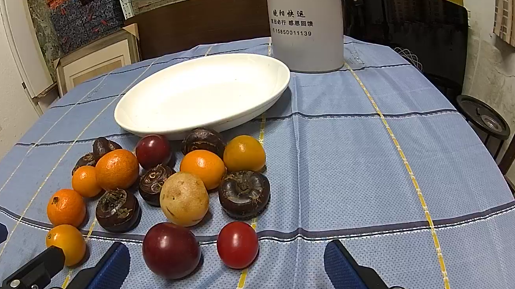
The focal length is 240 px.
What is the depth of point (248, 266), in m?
0.158
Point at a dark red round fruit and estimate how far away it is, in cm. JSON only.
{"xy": [171, 250], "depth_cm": 14.5}
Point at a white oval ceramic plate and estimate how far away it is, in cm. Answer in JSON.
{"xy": [219, 92], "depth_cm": 35.2}
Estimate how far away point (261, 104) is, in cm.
24.5
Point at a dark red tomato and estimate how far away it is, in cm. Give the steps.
Position in the image: (238, 246)
Edge pixels: (237, 221), (237, 268)
Apparent span = 268 − 221 = 47 px
Physical span ≈ 3.2 cm
Depth = focal length × physical span / apparent span = 240 × 3.2 / 47 = 16.3 cm
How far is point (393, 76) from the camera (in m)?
0.318
